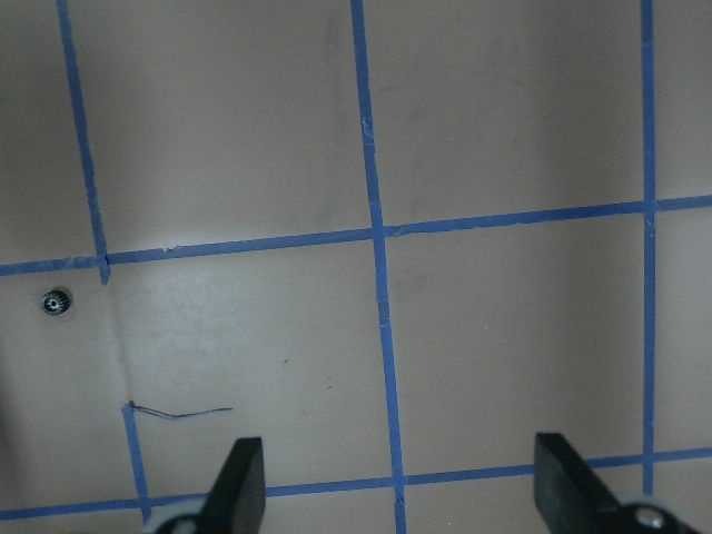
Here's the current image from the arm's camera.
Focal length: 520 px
Still short of the small black gear after the jaws advance 100 millimetres straight ahead? yes
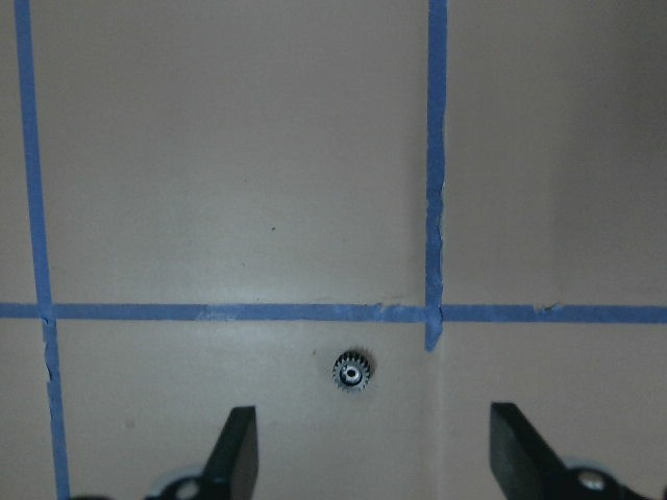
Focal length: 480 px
Still short of the small black gear after the jaws advance 200 millimetres straight ahead? no
